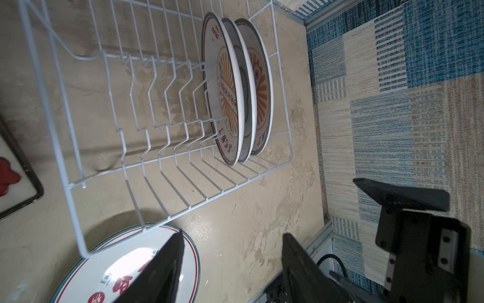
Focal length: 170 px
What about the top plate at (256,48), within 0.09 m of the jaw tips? no
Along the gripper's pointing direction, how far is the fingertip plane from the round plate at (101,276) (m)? 0.069 m
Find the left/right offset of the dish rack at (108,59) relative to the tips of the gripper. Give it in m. left by 0.188 m
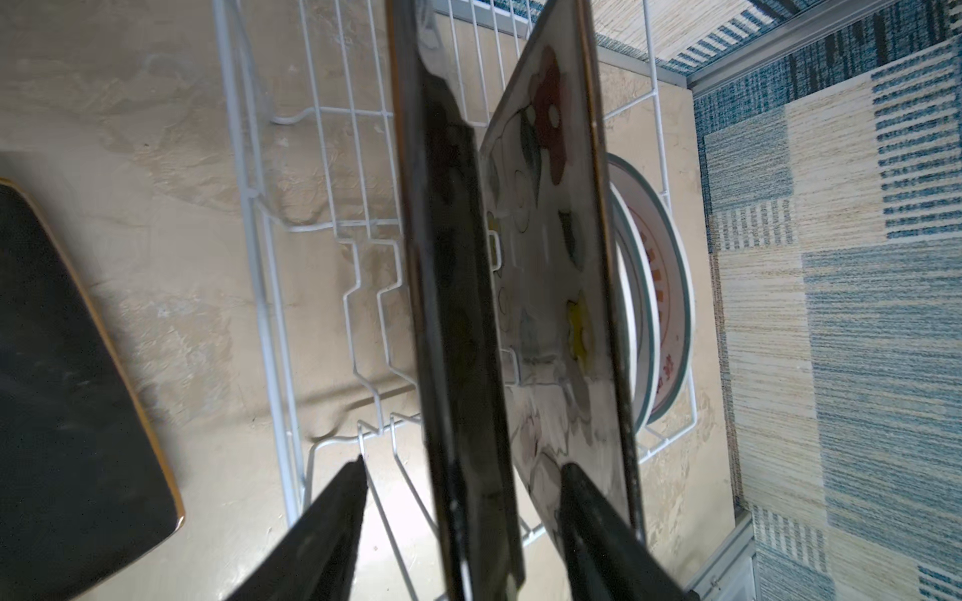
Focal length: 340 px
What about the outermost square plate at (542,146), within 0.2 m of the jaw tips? yes
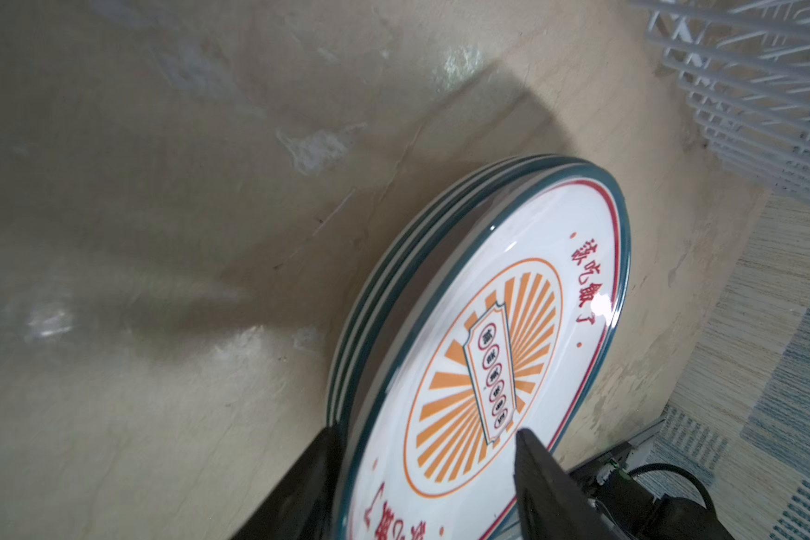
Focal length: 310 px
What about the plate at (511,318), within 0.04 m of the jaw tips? no
